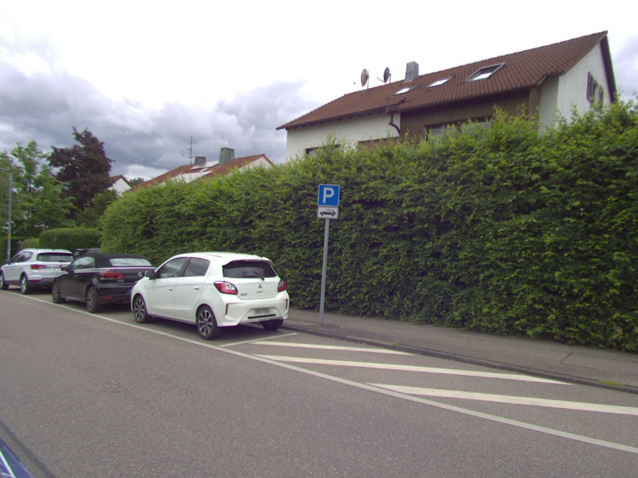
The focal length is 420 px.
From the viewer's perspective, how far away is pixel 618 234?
651 cm

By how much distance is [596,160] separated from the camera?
673 cm

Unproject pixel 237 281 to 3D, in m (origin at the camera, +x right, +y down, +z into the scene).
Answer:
(-1.39, 0.70, 7.27)

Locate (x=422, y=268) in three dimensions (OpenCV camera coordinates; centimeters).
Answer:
(214, 60, 869)

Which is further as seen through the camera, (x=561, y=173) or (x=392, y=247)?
(x=392, y=247)

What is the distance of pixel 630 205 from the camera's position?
6391 mm

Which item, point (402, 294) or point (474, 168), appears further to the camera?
point (402, 294)

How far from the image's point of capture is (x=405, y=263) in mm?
8761

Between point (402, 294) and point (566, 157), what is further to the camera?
point (402, 294)

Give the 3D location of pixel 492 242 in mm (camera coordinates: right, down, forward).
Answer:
(3237, 64, 7766)

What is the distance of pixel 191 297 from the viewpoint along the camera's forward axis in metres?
7.47

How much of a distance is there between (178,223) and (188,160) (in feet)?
106

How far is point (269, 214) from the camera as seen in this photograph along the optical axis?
1176cm

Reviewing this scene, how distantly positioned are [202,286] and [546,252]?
5894mm

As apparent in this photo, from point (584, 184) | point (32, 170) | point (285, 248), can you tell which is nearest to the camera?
point (584, 184)

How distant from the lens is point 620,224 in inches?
252

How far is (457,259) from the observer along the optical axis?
8225 millimetres

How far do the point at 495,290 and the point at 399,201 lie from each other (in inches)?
107

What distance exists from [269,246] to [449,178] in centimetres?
526

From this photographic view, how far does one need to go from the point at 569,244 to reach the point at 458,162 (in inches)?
101

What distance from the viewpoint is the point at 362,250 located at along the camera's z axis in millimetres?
9611

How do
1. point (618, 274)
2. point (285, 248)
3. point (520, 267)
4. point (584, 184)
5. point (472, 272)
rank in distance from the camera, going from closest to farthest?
point (618, 274) < point (584, 184) < point (520, 267) < point (472, 272) < point (285, 248)

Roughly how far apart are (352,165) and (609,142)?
519 cm
